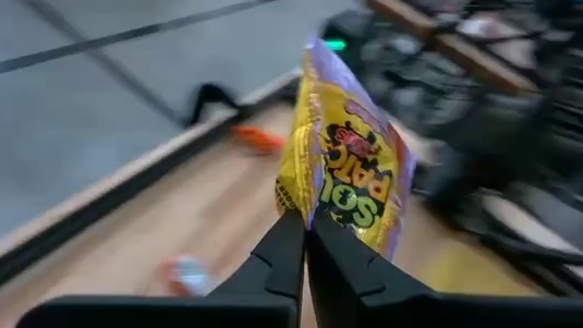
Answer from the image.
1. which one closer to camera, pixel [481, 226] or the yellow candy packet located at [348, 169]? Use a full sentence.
Of pixel [481, 226] and the yellow candy packet located at [348, 169], the one in front from the camera's view is the yellow candy packet located at [348, 169].
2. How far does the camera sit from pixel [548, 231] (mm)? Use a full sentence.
The camera sees pixel [548, 231] at a depth of 705 mm.
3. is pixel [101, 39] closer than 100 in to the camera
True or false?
True
